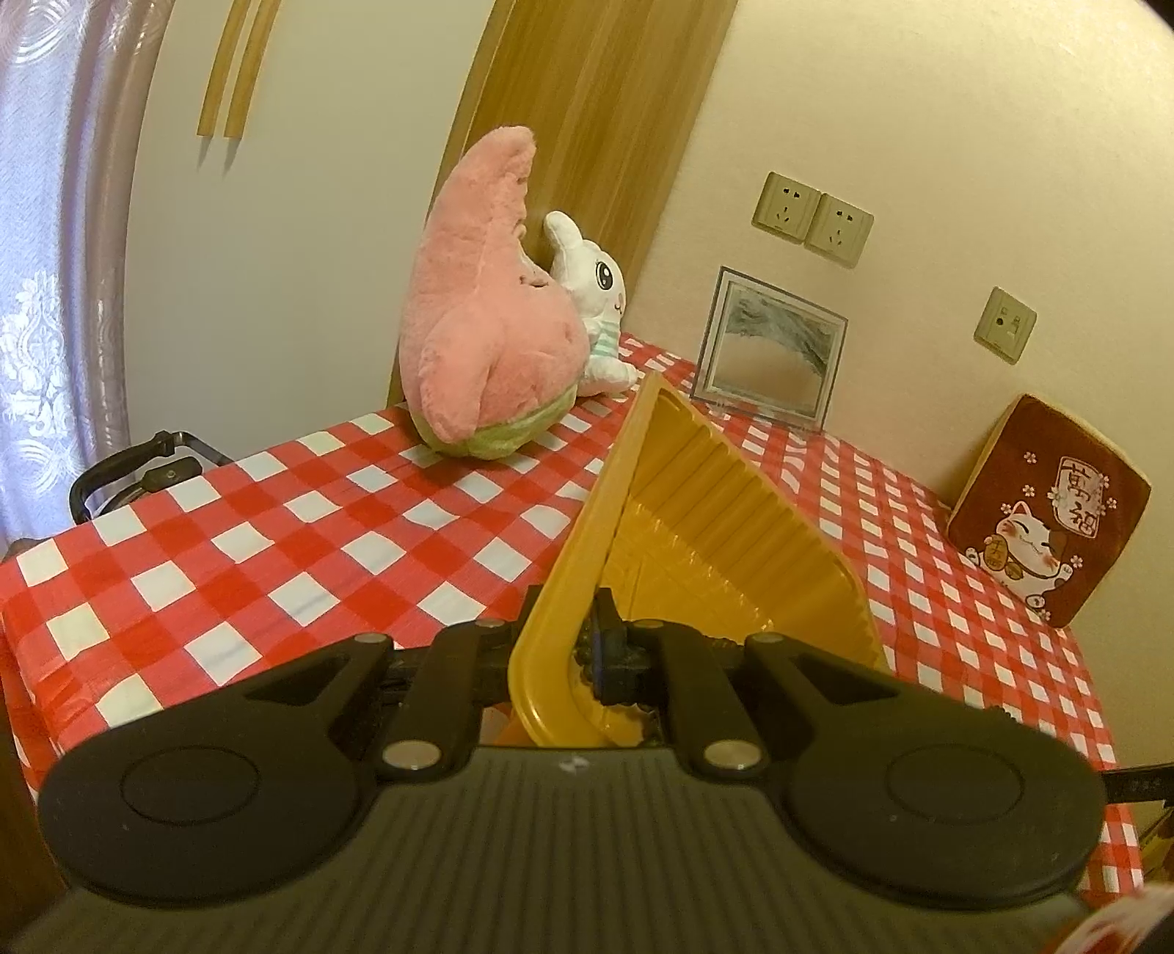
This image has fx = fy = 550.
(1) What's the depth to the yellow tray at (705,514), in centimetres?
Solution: About 33.7 cm.
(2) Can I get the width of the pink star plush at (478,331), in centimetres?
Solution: 11.4 cm
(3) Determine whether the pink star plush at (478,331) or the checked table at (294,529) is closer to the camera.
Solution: the checked table
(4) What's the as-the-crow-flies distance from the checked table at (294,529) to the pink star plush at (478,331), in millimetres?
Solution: About 164 mm.
